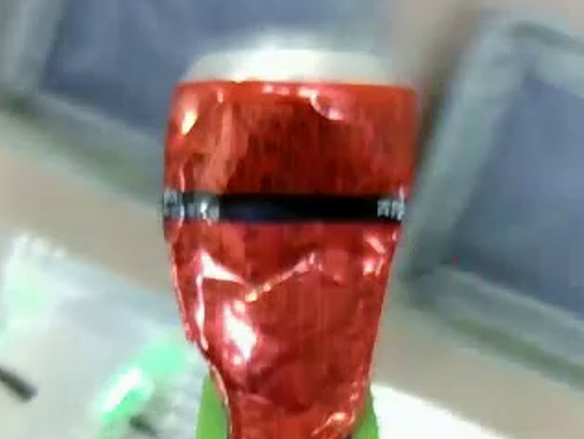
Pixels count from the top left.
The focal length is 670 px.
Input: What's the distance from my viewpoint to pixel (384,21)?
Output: Approximately 0.477 m.
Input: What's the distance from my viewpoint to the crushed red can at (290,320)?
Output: Approximately 0.120 m.
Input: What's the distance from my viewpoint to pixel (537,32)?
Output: Approximately 0.431 m.
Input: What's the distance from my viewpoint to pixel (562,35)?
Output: Approximately 0.417 m.
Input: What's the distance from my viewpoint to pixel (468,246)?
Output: Approximately 0.494 m.
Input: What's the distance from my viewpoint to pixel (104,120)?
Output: Approximately 0.525 m.
